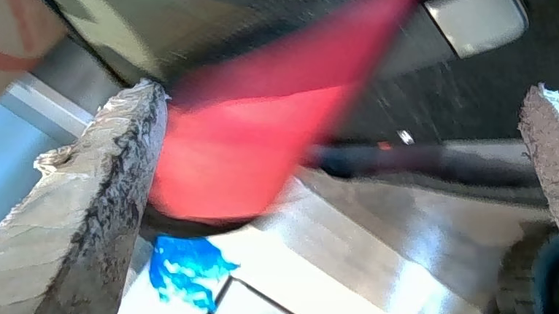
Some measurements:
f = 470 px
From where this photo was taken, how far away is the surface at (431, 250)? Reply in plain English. Maybe 69 cm.
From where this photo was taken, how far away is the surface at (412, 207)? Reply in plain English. Maybe 61 cm.
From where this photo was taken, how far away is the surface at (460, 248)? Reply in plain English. Maybe 63 cm.
